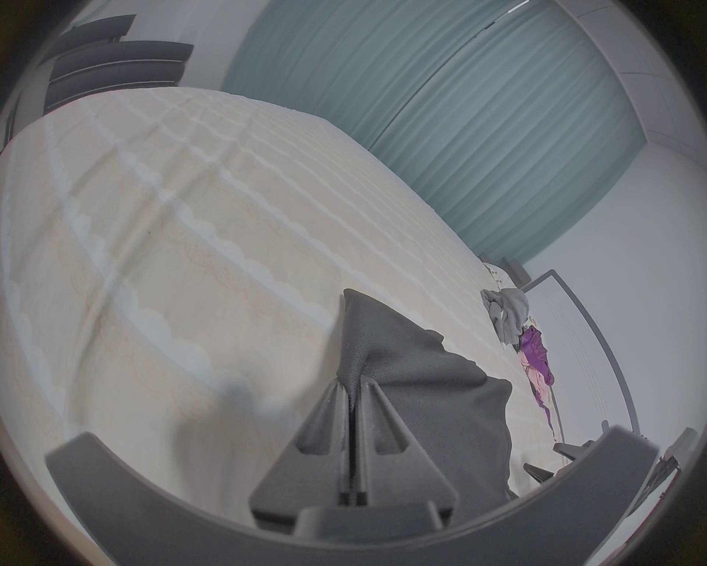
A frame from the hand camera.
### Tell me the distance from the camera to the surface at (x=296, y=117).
56.8 centimeters

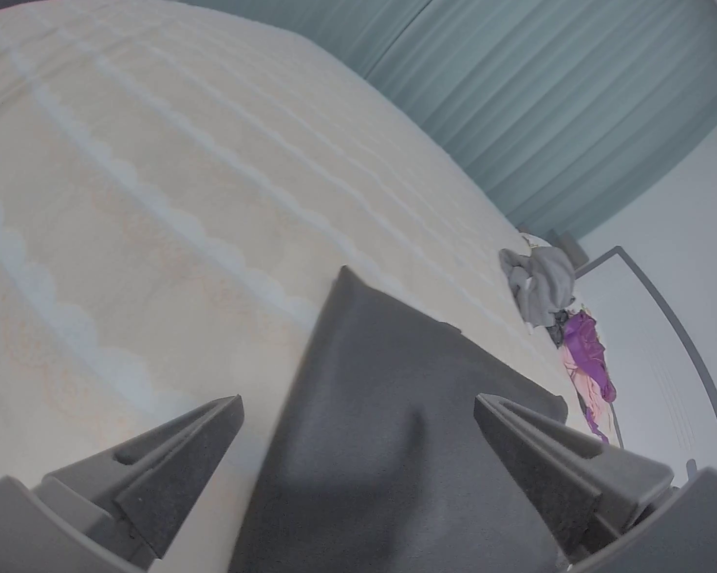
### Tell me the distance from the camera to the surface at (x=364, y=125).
42.9 centimeters

